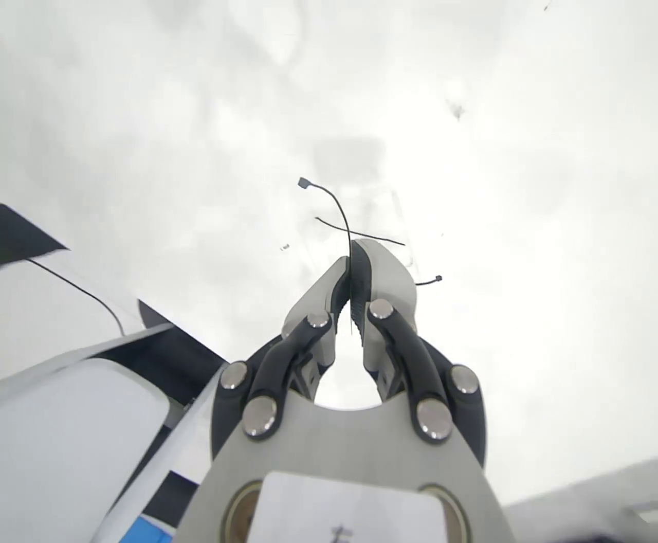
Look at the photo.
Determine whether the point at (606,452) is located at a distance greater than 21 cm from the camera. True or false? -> true
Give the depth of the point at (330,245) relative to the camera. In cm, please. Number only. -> 24.7
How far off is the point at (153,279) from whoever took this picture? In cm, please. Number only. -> 29.2
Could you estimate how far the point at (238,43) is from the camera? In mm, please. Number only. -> 194
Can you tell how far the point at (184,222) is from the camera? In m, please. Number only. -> 0.259
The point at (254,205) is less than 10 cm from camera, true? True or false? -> false
